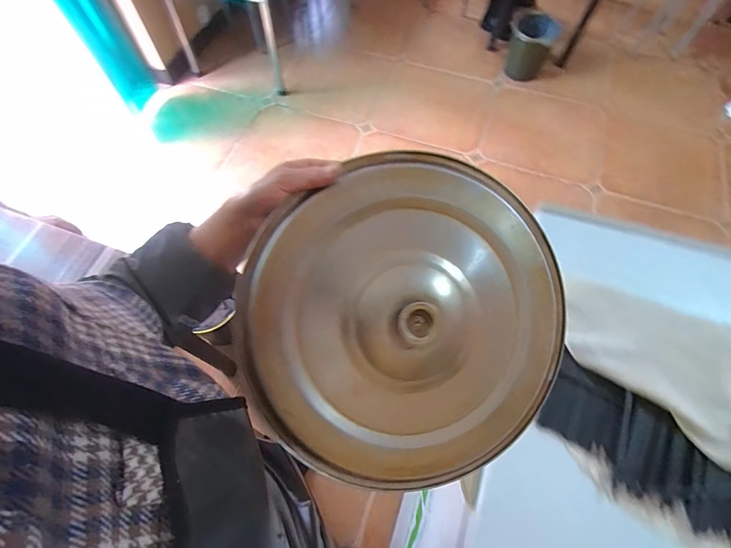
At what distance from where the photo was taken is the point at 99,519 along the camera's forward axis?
7.38 inches

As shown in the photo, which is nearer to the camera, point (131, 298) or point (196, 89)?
point (131, 298)

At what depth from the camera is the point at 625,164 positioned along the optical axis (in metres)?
2.202

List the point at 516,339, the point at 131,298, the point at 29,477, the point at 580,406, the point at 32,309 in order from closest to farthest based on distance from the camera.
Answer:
the point at 29,477, the point at 32,309, the point at 131,298, the point at 516,339, the point at 580,406

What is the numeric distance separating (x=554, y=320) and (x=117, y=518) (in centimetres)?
41.0

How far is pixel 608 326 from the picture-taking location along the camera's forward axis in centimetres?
55.3

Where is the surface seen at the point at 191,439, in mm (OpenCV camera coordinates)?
(-119, 114, 254)

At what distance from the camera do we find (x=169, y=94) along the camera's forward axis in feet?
6.984

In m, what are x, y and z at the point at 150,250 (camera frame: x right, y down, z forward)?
(-0.234, -0.026, 0.403)

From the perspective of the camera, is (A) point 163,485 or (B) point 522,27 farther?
(B) point 522,27

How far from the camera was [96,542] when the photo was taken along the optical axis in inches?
7.13

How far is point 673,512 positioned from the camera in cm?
46.7

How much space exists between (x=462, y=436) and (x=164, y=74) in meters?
2.503

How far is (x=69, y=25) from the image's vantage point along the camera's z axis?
1.501 metres

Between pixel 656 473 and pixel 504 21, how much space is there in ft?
8.681

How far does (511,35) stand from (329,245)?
8.414 feet

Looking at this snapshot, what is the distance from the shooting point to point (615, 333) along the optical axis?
0.546 m

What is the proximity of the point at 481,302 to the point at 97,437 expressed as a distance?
36.8cm

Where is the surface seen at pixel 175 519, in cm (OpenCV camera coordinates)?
(-11.4, 14.8, 22.2)

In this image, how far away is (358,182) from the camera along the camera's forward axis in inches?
14.64

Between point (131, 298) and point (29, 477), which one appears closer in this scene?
point (29, 477)

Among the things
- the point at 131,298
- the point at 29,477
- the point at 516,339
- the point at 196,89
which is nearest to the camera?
the point at 29,477

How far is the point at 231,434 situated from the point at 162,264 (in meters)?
0.215
